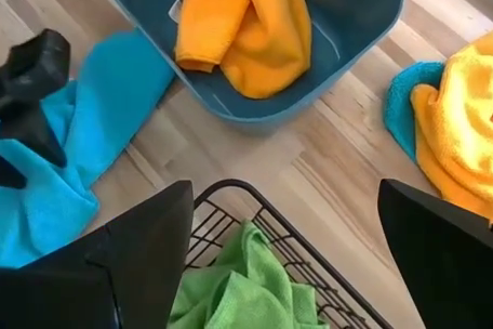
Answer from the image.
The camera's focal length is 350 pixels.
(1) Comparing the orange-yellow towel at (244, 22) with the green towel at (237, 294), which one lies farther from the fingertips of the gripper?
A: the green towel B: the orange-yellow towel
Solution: B
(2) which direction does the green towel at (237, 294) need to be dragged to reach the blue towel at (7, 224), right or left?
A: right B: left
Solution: B
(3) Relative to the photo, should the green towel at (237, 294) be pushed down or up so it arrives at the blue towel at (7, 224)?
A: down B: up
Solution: B
